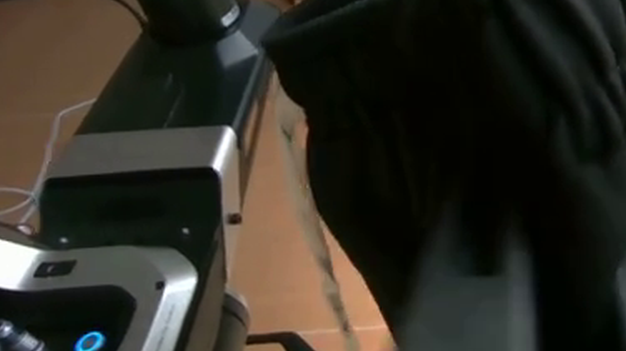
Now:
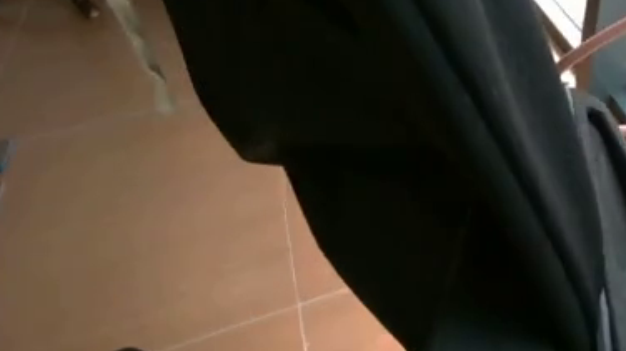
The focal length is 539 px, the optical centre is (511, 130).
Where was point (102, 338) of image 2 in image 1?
[261, 305]
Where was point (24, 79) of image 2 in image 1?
hidden
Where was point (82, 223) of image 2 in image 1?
[261, 193]
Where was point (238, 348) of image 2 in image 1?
[372, 350]
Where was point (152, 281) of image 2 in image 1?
[309, 264]
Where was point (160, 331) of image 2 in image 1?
[309, 313]
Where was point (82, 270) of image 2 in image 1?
[255, 237]
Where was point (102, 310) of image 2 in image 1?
[265, 279]
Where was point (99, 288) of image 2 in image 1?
[265, 257]
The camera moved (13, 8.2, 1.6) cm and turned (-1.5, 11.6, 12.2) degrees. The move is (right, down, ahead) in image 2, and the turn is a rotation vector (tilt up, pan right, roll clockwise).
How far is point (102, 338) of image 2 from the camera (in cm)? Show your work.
In image 1: (261, 305)
Lens distortion: too large to triangulate
Depth ≈ 109.4 cm
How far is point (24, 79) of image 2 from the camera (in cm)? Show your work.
In image 1: hidden, so can't triangulate
Depth ≈ 166.4 cm
